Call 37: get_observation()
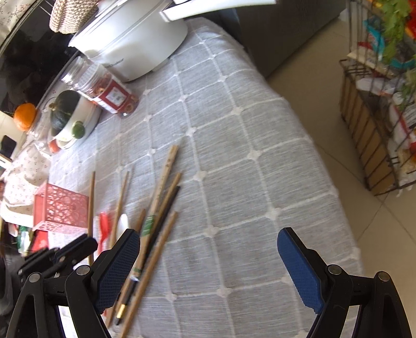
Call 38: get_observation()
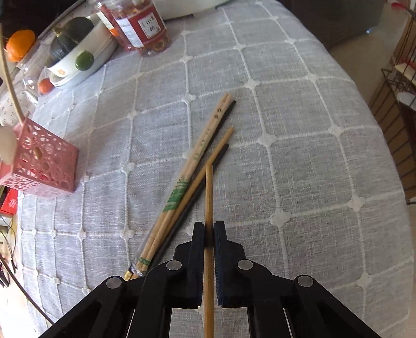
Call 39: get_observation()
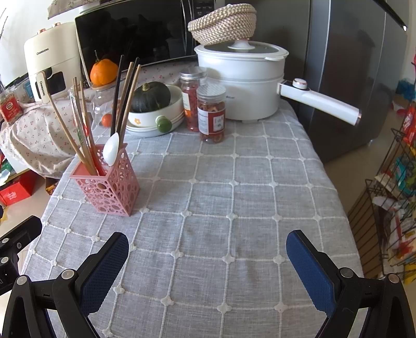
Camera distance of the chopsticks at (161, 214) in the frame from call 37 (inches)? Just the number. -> 9.4
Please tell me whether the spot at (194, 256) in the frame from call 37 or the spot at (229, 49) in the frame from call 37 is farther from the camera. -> spot at (229, 49) in the frame from call 37
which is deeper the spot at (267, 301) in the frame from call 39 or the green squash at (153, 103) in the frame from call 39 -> green squash at (153, 103) in the frame from call 39
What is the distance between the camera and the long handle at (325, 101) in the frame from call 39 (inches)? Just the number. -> 13.9
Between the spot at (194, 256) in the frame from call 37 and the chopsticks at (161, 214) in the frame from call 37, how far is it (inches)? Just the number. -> 2.8
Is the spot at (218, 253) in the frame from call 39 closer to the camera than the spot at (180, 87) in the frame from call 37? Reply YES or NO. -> YES.
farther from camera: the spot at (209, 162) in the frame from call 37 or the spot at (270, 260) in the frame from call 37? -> spot at (209, 162) in the frame from call 37
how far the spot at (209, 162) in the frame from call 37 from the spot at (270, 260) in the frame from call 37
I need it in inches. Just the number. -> 5.4
